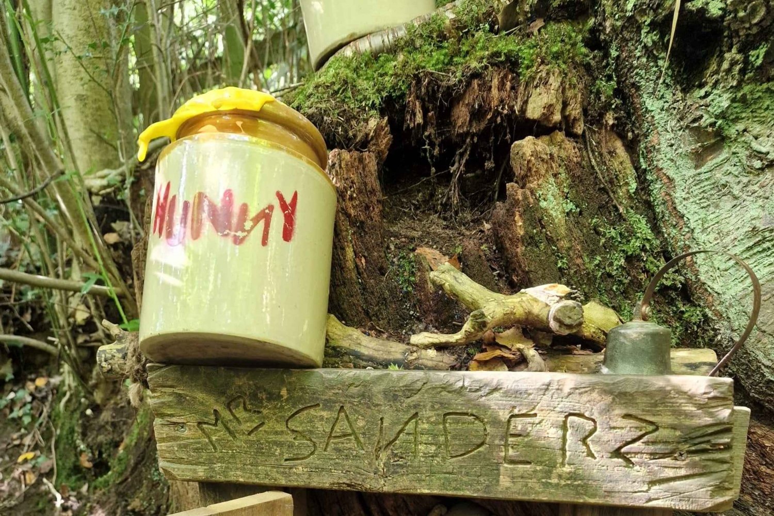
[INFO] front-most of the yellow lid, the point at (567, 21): The yellow lid.
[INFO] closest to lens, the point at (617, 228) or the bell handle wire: The bell handle wire.
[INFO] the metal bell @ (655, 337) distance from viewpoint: 63.3 centimetres.
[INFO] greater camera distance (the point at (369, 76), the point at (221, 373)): The point at (369, 76).
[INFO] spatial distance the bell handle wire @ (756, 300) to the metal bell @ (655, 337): 10.2 centimetres.
